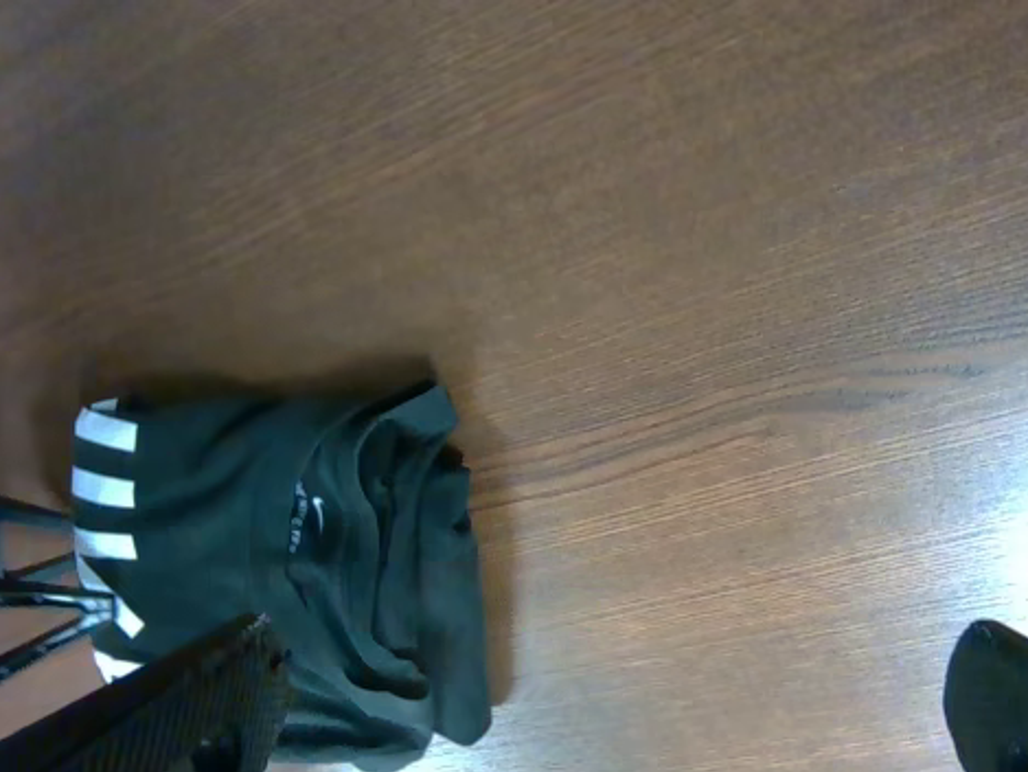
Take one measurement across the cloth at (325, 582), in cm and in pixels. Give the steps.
True size ≈ 19.6 cm
Edge pixels: (117, 592), (478, 576)
Apparent size = sqrt((478 - 117)^2 + (592 - 576)^2) = 361 px
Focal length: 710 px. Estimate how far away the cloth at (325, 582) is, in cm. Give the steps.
Depth = focal length * true size / apparent size = 710 * 19.6 / 361 = 38.5 cm
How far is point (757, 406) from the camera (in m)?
0.337
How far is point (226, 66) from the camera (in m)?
0.349
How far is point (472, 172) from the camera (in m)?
0.337
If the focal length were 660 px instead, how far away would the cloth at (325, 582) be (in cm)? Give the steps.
Depth = focal length * true size / apparent size = 660 * 19.6 / 361 = 35.8 cm
